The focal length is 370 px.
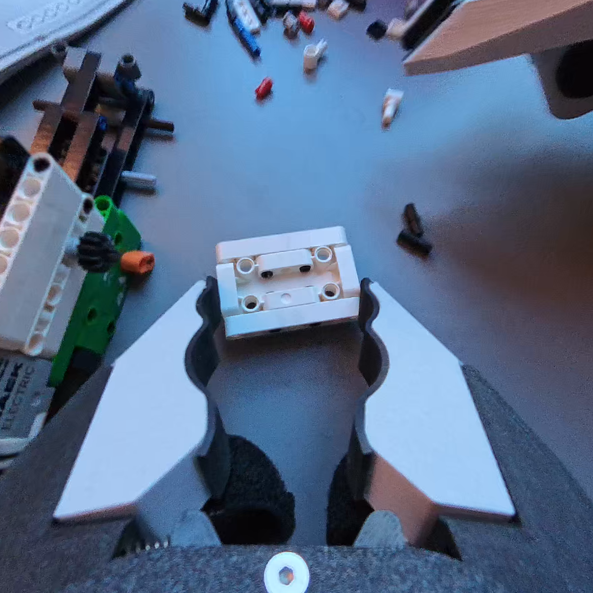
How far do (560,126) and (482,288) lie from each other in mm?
105

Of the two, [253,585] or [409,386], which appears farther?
[409,386]

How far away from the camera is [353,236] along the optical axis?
0.569 ft

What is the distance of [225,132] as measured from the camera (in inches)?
7.60

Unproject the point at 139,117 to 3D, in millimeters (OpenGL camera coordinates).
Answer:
(-77, 86, -185)

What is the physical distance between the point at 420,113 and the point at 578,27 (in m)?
0.087

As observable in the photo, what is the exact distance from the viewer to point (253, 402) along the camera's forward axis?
0.146 metres

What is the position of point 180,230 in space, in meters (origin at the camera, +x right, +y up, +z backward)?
(-0.054, 0.029, -0.173)

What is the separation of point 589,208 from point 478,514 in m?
0.181

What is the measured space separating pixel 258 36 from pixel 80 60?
95mm

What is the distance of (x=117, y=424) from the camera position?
74 mm

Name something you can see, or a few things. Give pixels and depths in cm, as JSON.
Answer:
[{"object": "white plate assembly", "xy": [287, 281], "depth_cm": 15.3}, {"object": "grey table", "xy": [517, 312], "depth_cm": 16.2}]

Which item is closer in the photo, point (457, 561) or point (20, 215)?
point (457, 561)

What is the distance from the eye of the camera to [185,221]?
175mm

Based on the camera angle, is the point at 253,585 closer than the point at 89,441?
Yes

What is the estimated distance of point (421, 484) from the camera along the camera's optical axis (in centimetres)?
6.3

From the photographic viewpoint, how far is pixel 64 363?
124 mm

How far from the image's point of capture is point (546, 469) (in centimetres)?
6.7
